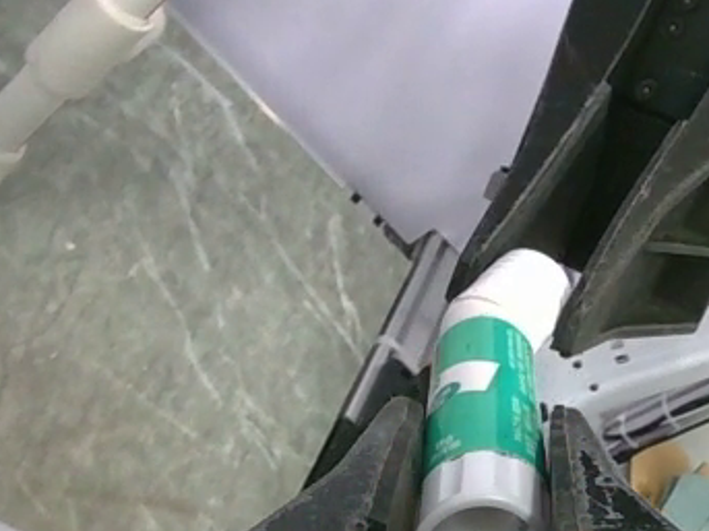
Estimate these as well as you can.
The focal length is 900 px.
Please report the distance between the lens and the spot at (656, 310). A rough figure will do. -> 23 cm
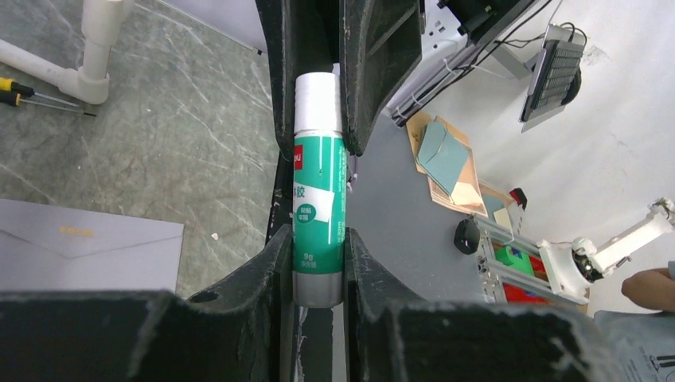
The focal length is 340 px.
Please report the distance between the lens and the spot at (610, 153). A rough figure will do. -> 137 cm
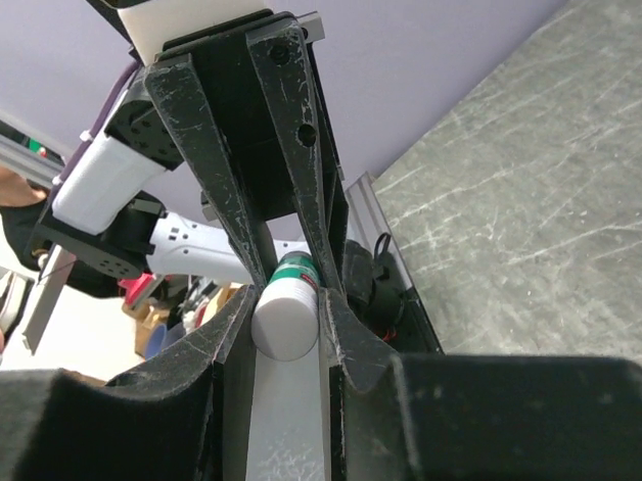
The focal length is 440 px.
Please report the distance between the lens and the spot at (48, 181). A rough figure will do. -> 69 cm
